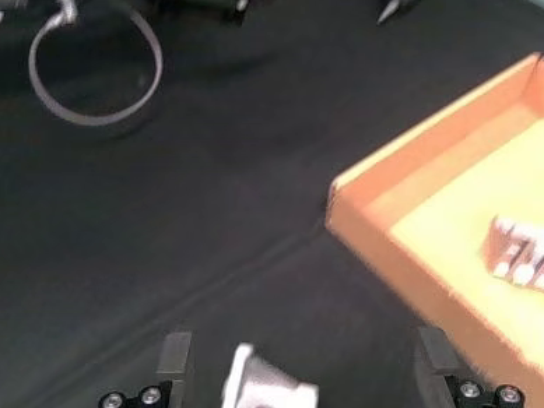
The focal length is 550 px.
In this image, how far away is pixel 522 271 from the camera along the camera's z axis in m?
0.31

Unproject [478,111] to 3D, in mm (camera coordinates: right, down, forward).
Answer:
(143, -64, 378)

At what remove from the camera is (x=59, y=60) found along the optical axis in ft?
1.38

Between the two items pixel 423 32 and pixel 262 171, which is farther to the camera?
pixel 423 32

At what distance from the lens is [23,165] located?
0.35m

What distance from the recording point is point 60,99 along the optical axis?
0.39 metres

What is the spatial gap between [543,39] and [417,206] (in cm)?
23.4

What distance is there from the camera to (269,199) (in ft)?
1.15

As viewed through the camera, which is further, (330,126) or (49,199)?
(330,126)

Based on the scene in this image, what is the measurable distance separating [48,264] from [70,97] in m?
0.14

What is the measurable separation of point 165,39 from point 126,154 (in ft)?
0.42

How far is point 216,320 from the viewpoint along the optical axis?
29.8 centimetres

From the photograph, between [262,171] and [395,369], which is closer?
[395,369]

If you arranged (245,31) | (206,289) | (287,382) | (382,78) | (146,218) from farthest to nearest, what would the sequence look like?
(245,31)
(382,78)
(146,218)
(206,289)
(287,382)

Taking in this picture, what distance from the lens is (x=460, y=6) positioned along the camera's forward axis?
1.624 ft

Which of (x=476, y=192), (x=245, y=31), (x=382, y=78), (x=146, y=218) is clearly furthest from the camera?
(x=245, y=31)

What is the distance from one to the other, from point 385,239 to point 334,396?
0.08 metres

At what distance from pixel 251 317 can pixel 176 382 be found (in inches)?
6.09

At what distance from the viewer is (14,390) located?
0.889 ft

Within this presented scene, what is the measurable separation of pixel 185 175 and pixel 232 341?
0.12m

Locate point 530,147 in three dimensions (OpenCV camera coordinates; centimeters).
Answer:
(18.2, -4.0, 38.7)

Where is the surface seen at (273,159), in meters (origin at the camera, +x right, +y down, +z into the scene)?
(0.001, -0.030, 0.370)

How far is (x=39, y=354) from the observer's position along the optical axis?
282 millimetres
